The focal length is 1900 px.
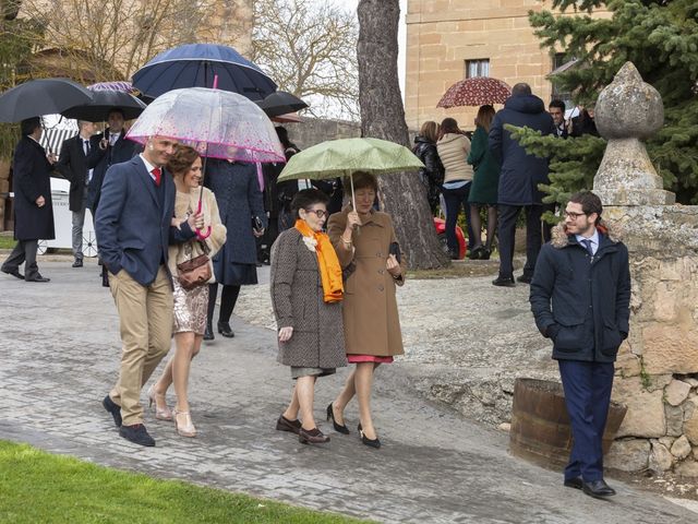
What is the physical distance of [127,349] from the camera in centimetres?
1118

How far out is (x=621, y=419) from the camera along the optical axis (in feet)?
43.9

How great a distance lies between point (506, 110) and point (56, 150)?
56.9 feet

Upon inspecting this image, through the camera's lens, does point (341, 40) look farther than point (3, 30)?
Yes

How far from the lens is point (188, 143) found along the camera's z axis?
1312cm

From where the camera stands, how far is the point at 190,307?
11.9m

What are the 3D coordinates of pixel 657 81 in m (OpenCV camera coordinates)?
(2.64, -1.54, 16.29)

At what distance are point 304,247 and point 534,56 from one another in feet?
129

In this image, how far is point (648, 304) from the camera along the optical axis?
13818 millimetres

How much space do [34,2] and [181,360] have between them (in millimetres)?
31965

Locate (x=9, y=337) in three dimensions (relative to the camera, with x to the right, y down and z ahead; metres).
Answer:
(-2.76, 0.62, 15.48)

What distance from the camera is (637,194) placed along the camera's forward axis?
45.1 feet

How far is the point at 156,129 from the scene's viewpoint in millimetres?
11619

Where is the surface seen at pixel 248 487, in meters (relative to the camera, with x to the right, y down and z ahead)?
(-0.54, 1.20, 10.17)

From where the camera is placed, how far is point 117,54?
42006mm

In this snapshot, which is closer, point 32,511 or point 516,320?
point 32,511

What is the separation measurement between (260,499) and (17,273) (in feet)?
39.7

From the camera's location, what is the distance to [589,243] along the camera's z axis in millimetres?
12013

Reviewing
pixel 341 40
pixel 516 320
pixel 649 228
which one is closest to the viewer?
pixel 649 228

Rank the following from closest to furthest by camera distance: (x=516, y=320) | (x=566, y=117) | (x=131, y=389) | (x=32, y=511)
(x=32, y=511)
(x=131, y=389)
(x=516, y=320)
(x=566, y=117)

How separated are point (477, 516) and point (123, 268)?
8.26 ft

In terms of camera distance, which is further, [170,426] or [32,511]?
[170,426]

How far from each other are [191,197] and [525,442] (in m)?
3.03
